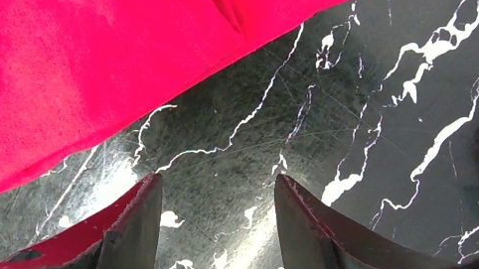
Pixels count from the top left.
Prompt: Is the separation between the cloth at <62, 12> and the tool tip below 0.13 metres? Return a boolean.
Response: True

